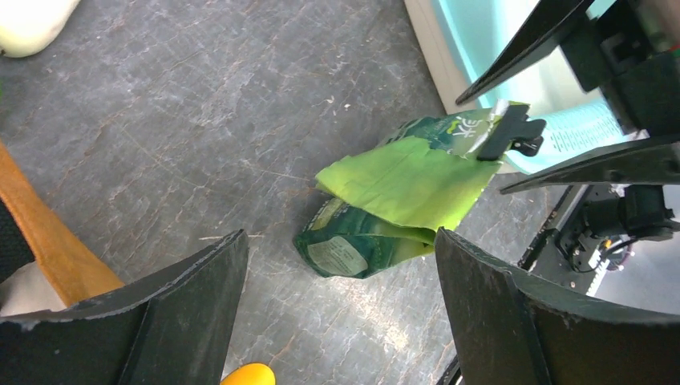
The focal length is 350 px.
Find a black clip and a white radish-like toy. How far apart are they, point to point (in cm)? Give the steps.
Black clip: at (516, 134), depth ≈ 31.0 cm
White radish-like toy: at (34, 19), depth ≈ 32.4 cm
Offset across the image ≈ 46.0 cm
Depth offset = 32.4 − 31.0 = 1.4 cm
Distance = √(offset across the image² + depth offset²) = √(46.0² + 1.4²) = 46.0 cm
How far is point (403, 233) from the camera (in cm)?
24.6
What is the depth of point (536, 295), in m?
0.080
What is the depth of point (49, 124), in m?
0.343
